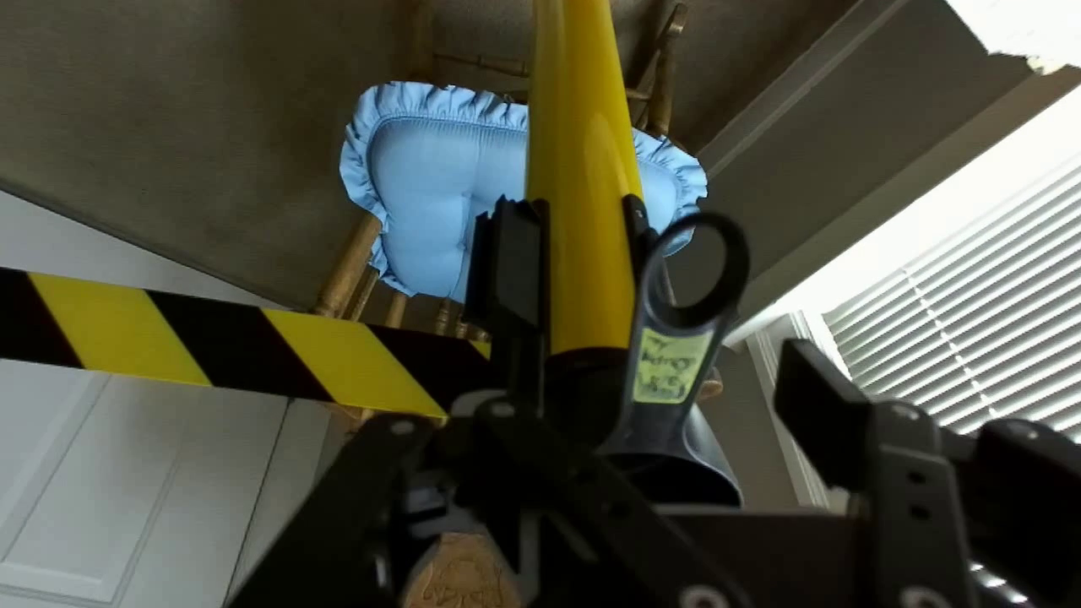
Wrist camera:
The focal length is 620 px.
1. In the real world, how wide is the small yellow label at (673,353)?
0.016 m
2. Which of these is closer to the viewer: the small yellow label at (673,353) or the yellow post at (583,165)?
the small yellow label
